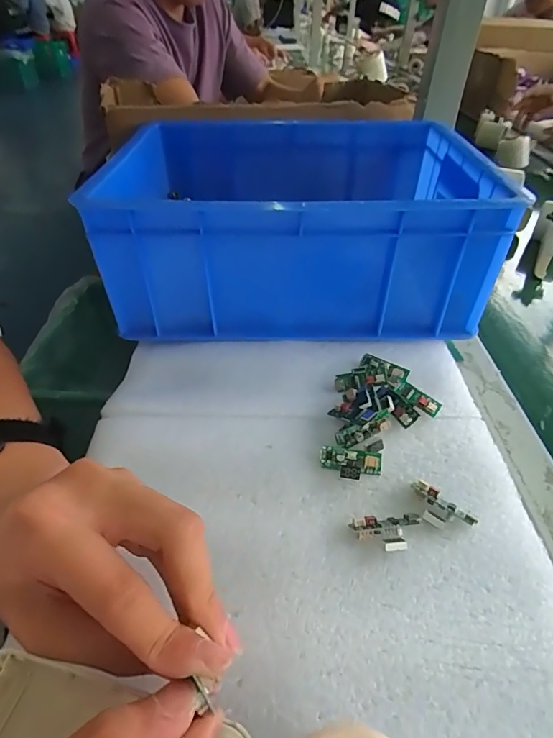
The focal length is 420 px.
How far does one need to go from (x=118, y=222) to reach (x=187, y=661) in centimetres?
27.8

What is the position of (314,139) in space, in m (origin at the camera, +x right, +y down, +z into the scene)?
(0.043, -0.263, 0.485)

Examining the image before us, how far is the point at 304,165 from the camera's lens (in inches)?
19.65

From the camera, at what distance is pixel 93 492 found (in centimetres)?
16.6

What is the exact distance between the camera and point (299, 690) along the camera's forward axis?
184 millimetres

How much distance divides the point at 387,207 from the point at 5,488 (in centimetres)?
29.1

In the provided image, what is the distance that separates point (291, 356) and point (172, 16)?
3.200ft

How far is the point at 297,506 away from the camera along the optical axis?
0.253 metres

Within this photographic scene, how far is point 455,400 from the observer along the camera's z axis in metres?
0.316

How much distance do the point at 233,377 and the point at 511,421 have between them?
0.762 feet

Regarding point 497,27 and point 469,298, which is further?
point 497,27

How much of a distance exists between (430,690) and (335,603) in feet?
0.169

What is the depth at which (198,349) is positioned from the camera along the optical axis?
37.6 cm

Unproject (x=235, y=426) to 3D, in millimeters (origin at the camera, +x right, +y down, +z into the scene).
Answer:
(-29, 41, 298)

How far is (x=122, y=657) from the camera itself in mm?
161

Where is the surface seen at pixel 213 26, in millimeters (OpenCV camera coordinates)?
(-153, -833, 1033)

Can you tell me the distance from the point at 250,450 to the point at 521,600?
0.169 m

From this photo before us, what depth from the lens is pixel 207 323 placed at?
1.228ft

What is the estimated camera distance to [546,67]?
1416 millimetres

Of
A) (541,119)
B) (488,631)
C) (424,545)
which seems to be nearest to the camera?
(488,631)

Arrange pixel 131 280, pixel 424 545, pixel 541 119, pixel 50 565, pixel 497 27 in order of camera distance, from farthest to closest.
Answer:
pixel 497 27
pixel 541 119
pixel 131 280
pixel 424 545
pixel 50 565

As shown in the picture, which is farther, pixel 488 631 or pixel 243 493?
pixel 243 493

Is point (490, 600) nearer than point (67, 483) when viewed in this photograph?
No
